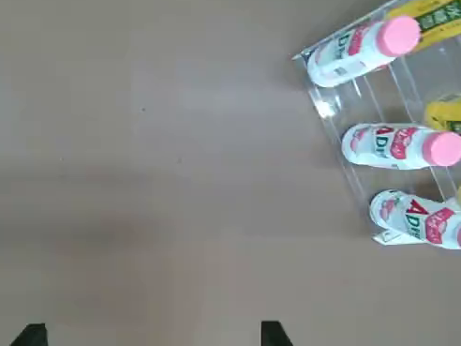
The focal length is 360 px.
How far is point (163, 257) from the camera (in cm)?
63.3
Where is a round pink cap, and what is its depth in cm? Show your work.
Location: (397, 37)
Endpoints: (391, 20), (406, 52)
Apparent size = √((406 − 391)² + (52 − 20)²) = 35 px
True size ≈ 3.8 cm
Distance from the camera = focal length × true size ÷ apparent size = 360 × 3.8 ÷ 35 = 39.1 cm
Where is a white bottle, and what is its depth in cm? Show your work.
Location: (368, 46)
Endpoints: (355, 28), (372, 70)
Apparent size = √((372 − 355)² + (70 − 28)²) = 45 px
True size ≈ 5.7 cm
Distance from the camera = focal length × true size ÷ apparent size = 360 × 5.7 ÷ 45 = 45.6 cm
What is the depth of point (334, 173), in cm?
61.4
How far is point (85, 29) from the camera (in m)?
0.563
